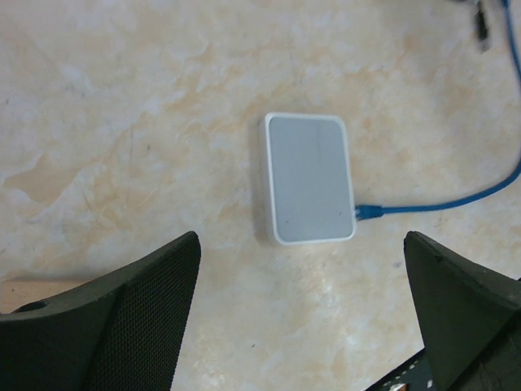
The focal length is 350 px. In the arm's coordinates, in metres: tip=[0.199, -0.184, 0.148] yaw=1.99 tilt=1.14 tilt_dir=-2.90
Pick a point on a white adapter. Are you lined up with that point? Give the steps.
White adapter: at (308, 183)
Going straight down, the gripper lands at: (240, 258)
Gap right in the image ≈ 0.045 m
Gap up in the image ≈ 0.058 m
Image right, in the arm's axes = (cos(yaw), sin(yaw)) = (cos(1.99), sin(1.99)) = (-0.407, 0.913)
Image up, in the arm's axes = (-sin(yaw), cos(yaw)) = (-0.913, -0.407)
Move = gap right × image right + gap up × image up = 0.045 × (-0.407, 0.913) + 0.058 × (-0.913, -0.407) = (-0.071, 0.017) m
Goal = tip + move = (0.199, -0.184) + (-0.071, 0.017) = (0.128, -0.167) m
Distance to move = √((-0.071)² + 0.017²) = 0.073 m
Lined up (within 0.02 m)? 0.073 ≥ 0.02, so no
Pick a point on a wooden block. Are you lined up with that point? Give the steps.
Wooden block: at (19, 291)
Going straight down, the gripper lands at: (240, 258)
Gap right in the image ≈ -0.133 m
Gap up in the image ≈ -0.024 m
Image right, in the arm's axes = (cos(yaw), sin(yaw)) = (cos(1.99), sin(1.99)) = (-0.407, 0.913)
Image up, in the arm's axes = (-sin(yaw), cos(yaw)) = (-0.913, -0.407)
Move = gap right × image right + gap up × image up = -0.133 × (-0.407, 0.913) + (-0.024) × (-0.913, -0.407) = (0.076, -0.112) m
Goal = tip + move = (0.199, -0.184) + (0.076, -0.112) = (0.275, -0.296) m
Distance to move = √(0.076² + (-0.112)²) = 0.135 m
Lined up (within 0.02 m)? 0.135 ≥ 0.02, so no
